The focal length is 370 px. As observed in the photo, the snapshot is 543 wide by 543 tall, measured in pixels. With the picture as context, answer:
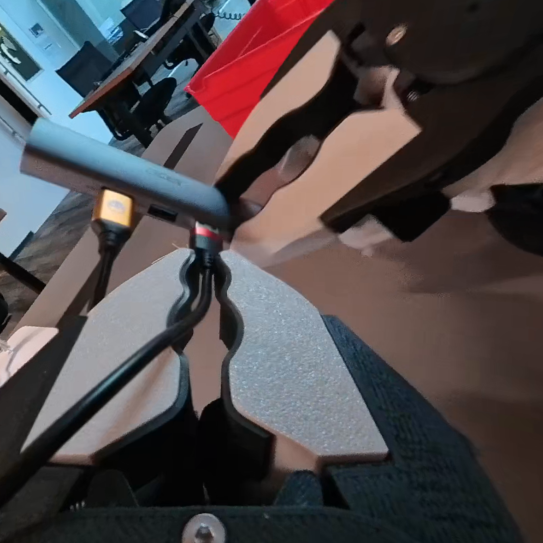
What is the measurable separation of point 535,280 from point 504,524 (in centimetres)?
16.9

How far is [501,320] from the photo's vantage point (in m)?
0.195

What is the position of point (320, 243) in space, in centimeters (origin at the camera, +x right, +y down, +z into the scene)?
(1.7, -1.1, 15.3)

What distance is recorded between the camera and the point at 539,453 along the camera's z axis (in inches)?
6.14

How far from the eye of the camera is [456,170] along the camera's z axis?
12.5cm

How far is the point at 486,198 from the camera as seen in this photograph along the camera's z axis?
0.606 feet

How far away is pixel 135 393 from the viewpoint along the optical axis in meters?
0.070

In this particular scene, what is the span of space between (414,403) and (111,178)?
0.130 meters

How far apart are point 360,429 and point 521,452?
0.123 m

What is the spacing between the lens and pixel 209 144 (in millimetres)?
571

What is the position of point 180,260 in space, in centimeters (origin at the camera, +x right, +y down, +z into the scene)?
(-3.0, -0.3, 11.5)

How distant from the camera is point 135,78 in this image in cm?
221.3

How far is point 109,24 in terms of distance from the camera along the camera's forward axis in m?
4.741

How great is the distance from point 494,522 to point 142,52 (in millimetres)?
2532

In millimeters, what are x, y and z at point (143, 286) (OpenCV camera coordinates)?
(-37, 5, 101)

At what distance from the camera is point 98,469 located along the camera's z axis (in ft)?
0.187

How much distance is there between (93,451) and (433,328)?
185 mm
